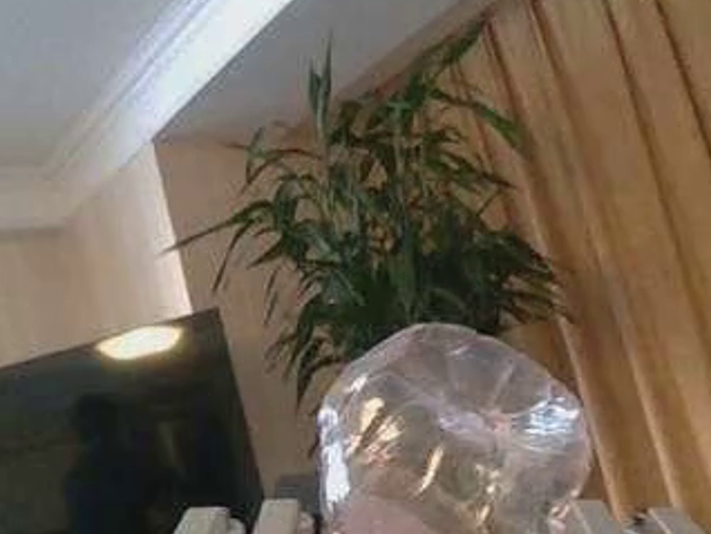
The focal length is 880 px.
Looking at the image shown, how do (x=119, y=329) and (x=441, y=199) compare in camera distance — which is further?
(x=119, y=329)

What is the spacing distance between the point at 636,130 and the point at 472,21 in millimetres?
678

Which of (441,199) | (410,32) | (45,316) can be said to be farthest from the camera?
(45,316)

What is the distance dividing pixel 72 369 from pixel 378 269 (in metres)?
0.966

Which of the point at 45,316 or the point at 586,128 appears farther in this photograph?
the point at 45,316

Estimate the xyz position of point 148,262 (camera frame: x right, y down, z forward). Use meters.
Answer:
(-0.682, -0.013, 2.922)

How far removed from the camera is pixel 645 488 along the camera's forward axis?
2420mm

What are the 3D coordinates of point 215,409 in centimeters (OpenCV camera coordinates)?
(-38.4, 39.7, 242.3)

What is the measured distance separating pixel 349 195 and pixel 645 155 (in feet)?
2.668

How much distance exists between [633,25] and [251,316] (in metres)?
1.450

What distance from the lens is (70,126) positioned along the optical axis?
3.133 metres

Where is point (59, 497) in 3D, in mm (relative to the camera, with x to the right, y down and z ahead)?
(-797, 623, 2356)

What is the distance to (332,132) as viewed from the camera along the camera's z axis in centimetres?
225.2

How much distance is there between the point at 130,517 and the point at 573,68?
176.0 cm

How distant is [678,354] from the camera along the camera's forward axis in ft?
7.651

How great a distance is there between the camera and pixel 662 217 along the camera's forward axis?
233.6cm

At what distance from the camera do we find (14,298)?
3.286m

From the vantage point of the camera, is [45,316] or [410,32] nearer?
[410,32]

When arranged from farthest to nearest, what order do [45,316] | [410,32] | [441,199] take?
1. [45,316]
2. [410,32]
3. [441,199]

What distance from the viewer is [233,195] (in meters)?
2.931

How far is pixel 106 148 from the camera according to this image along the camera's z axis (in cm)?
306.1

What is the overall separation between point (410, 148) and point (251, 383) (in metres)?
1.000

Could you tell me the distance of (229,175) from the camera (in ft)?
9.726
